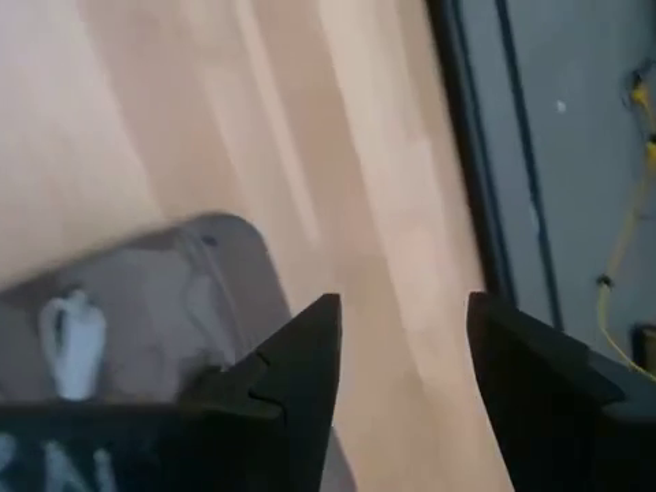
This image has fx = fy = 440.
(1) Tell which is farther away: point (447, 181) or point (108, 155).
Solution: Point (447, 181).
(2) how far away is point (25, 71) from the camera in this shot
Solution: 0.223 metres.
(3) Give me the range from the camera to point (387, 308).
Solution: 0.350 metres.
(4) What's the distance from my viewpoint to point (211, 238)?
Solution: 0.274 metres.
